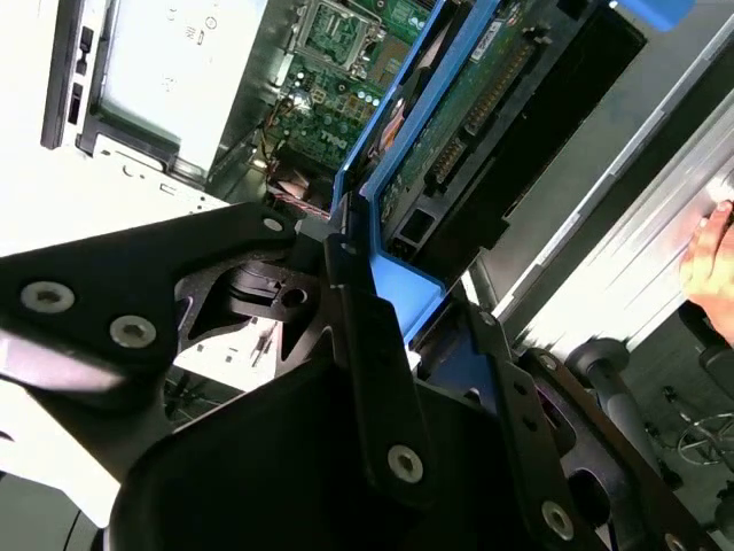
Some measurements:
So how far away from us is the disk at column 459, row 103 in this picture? 12.9 centimeters from the camera.
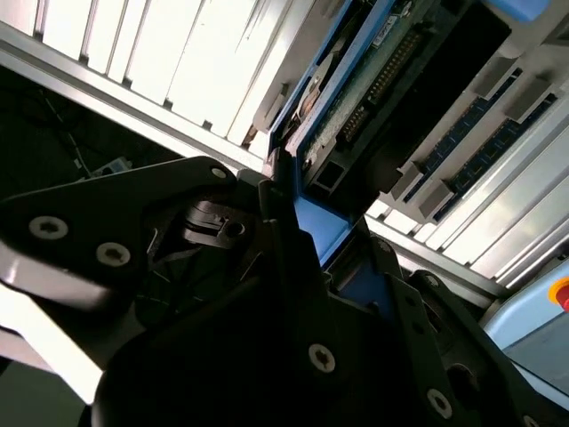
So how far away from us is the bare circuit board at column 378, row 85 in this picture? 11.3 centimeters from the camera.
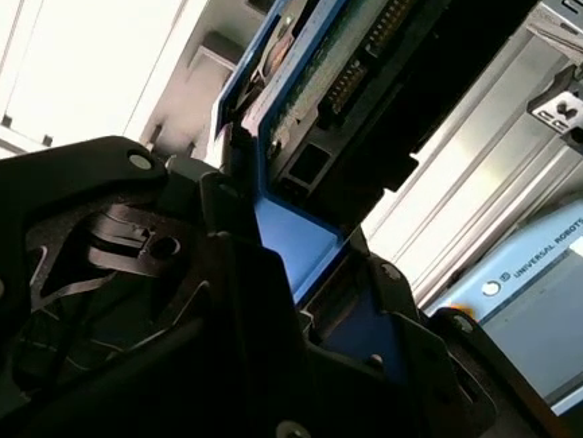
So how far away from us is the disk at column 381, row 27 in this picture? 12.2 centimeters from the camera.
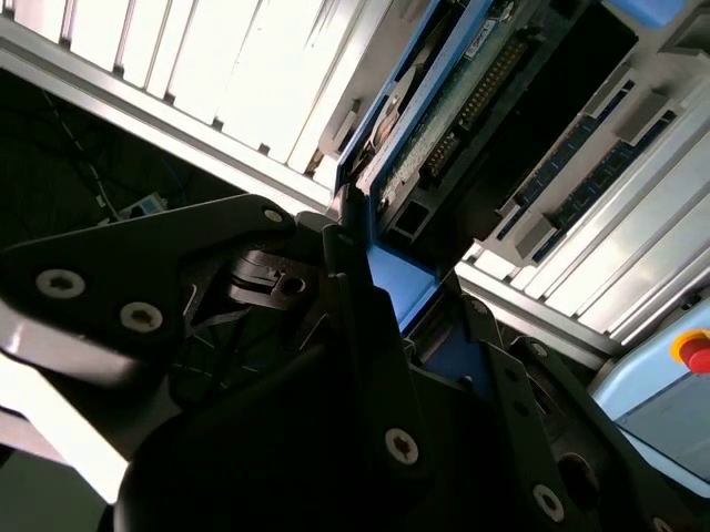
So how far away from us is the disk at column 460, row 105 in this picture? 11.5 centimeters from the camera.
